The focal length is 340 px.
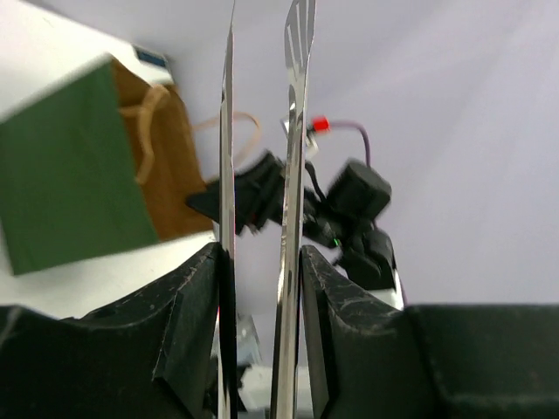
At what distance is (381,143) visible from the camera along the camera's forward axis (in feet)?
2.54

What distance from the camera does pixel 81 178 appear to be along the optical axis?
376 millimetres

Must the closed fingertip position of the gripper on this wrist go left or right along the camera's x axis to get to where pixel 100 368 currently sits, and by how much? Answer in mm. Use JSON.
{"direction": "left", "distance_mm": 20}

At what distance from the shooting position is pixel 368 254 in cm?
43.2

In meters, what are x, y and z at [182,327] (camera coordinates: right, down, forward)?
(-0.022, 0.028, 0.083)

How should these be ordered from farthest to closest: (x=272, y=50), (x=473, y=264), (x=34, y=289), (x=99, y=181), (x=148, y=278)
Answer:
(x=272, y=50)
(x=473, y=264)
(x=148, y=278)
(x=34, y=289)
(x=99, y=181)

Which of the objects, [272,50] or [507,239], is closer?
[507,239]

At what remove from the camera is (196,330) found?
0.10 meters

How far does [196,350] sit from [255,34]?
886 millimetres

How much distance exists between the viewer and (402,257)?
0.80 metres

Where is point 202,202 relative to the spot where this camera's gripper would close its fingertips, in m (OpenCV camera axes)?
(-0.080, -0.030, 0.263)

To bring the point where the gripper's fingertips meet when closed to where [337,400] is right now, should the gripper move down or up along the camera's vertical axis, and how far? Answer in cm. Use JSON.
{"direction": "down", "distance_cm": 2.1}

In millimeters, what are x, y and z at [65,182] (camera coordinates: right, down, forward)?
(-238, -35, 390)

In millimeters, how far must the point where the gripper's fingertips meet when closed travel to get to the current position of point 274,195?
262

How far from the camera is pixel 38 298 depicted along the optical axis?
49.6 centimetres

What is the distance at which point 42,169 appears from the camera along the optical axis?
0.41m

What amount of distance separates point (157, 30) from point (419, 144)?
0.64 m

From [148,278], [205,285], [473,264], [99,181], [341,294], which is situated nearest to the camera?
[341,294]

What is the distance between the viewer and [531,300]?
713mm

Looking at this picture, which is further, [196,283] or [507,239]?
[507,239]

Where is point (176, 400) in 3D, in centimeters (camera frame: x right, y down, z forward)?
(-2.3, 4.4, 8.0)

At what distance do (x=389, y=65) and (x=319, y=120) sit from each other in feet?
1.45

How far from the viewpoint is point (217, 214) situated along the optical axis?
410mm

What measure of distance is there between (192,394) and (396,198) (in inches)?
29.77

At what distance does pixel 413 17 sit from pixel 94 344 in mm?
848

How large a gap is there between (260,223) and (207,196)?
0.236 ft

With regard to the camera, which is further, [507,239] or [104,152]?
[507,239]
